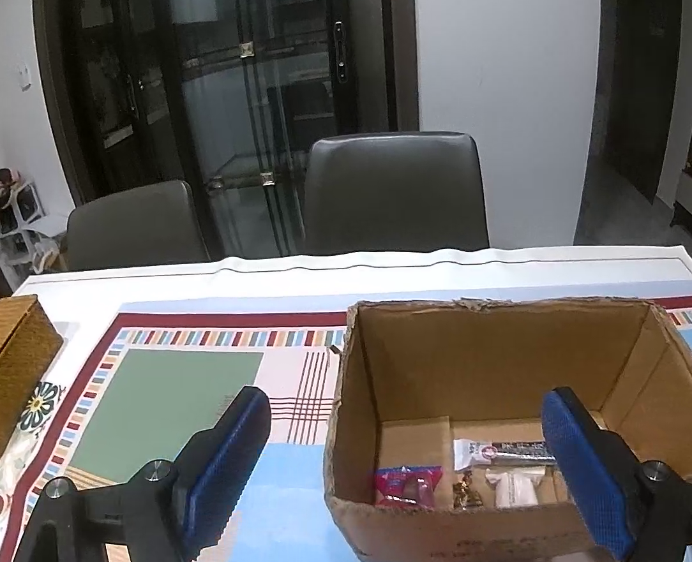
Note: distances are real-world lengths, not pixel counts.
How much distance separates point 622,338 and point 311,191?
2.298ft

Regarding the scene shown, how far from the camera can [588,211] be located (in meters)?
2.095

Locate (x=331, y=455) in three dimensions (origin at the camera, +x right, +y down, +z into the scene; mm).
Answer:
(-9, 86, 180)

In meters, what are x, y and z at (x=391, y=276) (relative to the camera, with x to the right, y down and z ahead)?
(0.065, -0.006, 0.558)

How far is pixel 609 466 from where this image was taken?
2.52 inches

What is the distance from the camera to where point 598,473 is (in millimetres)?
65

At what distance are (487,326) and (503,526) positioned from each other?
0.470 ft

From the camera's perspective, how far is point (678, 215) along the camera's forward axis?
180.2cm

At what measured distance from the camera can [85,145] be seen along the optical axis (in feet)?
4.902

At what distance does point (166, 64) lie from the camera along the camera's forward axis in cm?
122.2

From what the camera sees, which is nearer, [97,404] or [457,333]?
[457,333]

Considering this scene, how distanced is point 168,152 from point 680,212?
286.6cm

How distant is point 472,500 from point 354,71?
4.188ft

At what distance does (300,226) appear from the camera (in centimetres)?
161.4

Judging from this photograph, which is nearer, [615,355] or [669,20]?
[615,355]

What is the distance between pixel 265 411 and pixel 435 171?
75.1cm

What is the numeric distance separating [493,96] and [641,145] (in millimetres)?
2087

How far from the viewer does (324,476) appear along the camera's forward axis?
6.80 inches

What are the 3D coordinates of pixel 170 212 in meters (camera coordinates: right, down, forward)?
(-0.359, -0.137, 0.731)

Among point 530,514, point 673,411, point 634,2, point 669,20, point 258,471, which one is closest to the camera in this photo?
point 530,514

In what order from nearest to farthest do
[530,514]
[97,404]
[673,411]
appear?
[530,514] → [673,411] → [97,404]

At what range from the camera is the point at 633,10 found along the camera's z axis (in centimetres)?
185.7

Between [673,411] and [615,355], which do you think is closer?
[673,411]
